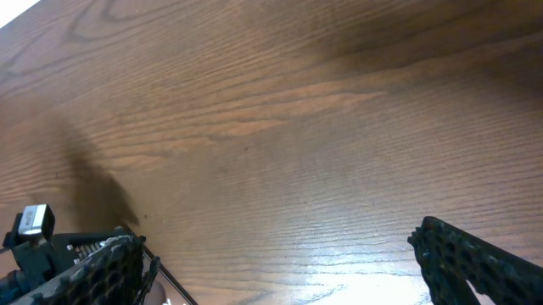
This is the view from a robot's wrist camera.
Prompt: Tell me the distance between the camera and the surface at (480, 85).
Response: 24.1 centimetres

Prompt: Which of the surface at (164, 12) and the surface at (256, 285) is the camera farther from?
Response: the surface at (164, 12)

Prompt: the depth at the surface at (445, 186)?
Response: 24.7 centimetres

Prompt: What's the camera depth reading for the surface at (439, 267)?
Response: 8.1 centimetres

Prompt: How far does the surface at (248, 91) lie from the point of view of this shot?
Response: 32.6 centimetres

Prompt: Depth of the surface at (101, 133) from the viewer?
Response: 41.6 centimetres

Prompt: What distance is there between the surface at (439, 267) and the surface at (480, 85)?
Response: 22.9 centimetres

